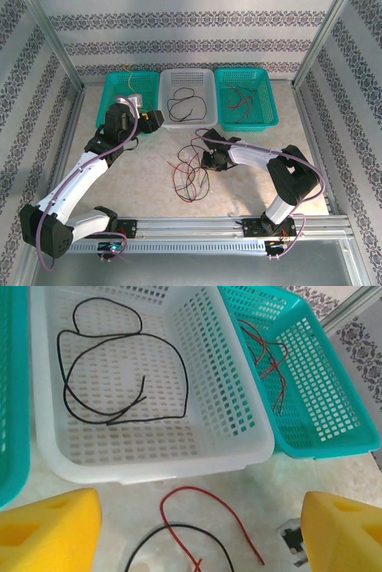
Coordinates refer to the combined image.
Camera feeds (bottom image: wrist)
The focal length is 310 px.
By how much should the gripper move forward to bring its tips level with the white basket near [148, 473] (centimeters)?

In the pointing direction, the distance still to close between the jaws and the white basket near [148, 473] is 14.5 centimeters.

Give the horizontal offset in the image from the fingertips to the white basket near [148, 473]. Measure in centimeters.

The left/right gap between the gripper fingers and the white basket near [148, 473] measures 4.6 centimeters left.

